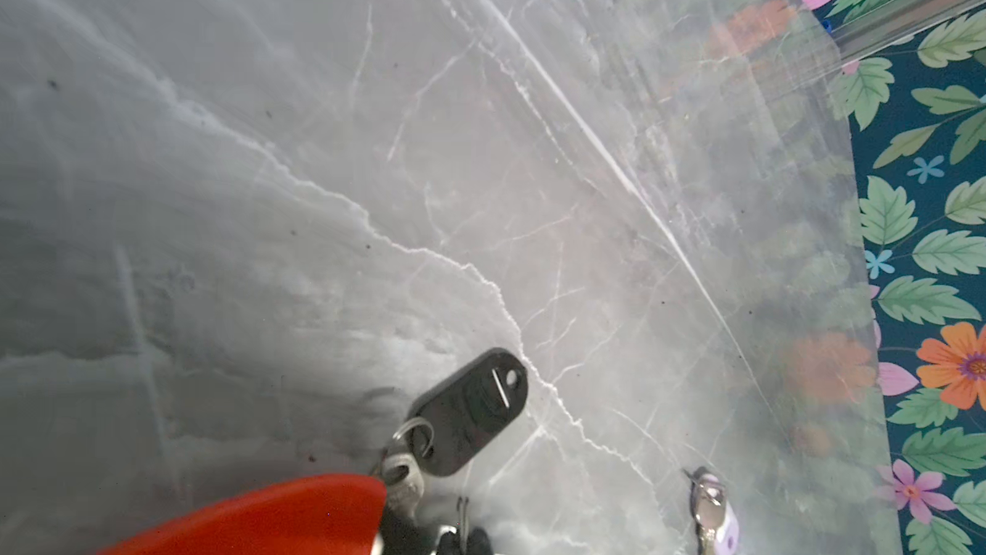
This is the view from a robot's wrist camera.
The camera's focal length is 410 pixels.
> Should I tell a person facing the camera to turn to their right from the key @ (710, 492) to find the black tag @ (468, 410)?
Yes
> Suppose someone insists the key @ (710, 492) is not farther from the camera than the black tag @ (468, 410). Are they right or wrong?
Wrong
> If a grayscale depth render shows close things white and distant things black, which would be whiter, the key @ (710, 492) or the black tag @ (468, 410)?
The black tag
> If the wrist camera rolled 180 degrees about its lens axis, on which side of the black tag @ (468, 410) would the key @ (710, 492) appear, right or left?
Left
